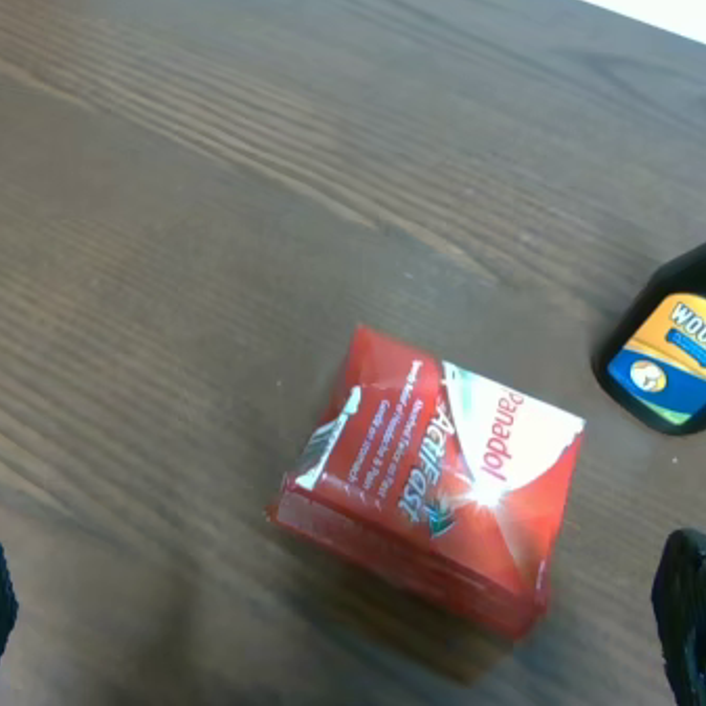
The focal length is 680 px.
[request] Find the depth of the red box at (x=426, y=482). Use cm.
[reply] Roughly 20.4 cm
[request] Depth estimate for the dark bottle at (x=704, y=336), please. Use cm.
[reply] Roughly 23.4 cm
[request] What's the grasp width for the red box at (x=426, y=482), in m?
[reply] Roughly 0.078 m
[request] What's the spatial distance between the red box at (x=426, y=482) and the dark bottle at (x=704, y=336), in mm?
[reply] Roughly 114 mm
